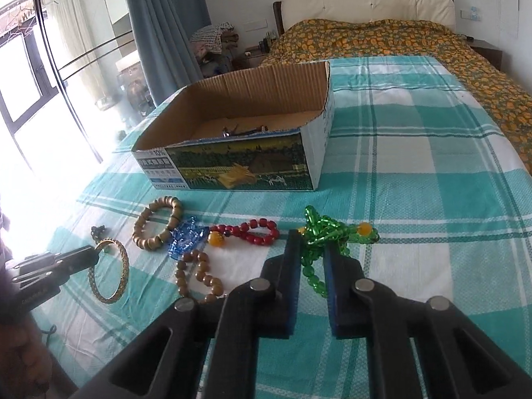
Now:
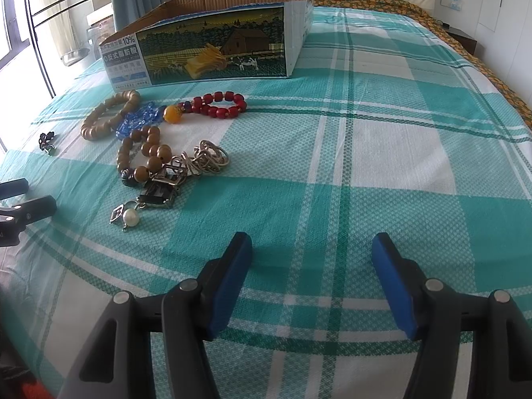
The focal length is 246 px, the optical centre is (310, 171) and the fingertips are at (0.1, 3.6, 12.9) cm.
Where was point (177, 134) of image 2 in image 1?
[223, 260]
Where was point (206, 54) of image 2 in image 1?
[235, 171]
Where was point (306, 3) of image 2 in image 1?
[323, 116]
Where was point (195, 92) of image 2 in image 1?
[232, 207]
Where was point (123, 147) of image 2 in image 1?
[179, 271]
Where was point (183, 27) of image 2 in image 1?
[209, 149]
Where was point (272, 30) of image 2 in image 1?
[293, 154]
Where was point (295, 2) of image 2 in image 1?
[312, 122]
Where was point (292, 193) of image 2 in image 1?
[318, 326]
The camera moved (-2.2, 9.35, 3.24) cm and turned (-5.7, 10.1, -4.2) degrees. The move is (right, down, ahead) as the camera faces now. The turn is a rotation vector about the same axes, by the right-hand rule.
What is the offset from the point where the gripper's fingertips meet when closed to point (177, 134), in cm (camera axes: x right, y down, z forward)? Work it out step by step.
In image 1: (223, 260)
Lens distortion: too large to triangulate
Depth by eye: about 18.8 cm
Right of the camera: about -11.4 cm
Down from the camera: about -3.2 cm
Offset = (right, down, depth) - fingertips = (-11.4, -3.2, 18.8) - (0.1, 3.6, 12.9) = (-11.5, -6.8, 5.9) cm
If I closed now, would that point be between the fingertips? no
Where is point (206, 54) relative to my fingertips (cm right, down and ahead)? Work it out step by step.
In image 1: (235, 171)
Lens distortion: too large to triangulate
Depth by eye: about 23.1 cm
Right of the camera: about -11.5 cm
Down from the camera: about -12.9 cm
Offset = (right, down, depth) - fingertips = (-11.5, -12.9, 23.1) - (0.1, 3.6, 12.9) = (-11.6, -16.5, 10.2) cm
If I closed now, would that point be between the fingertips? no
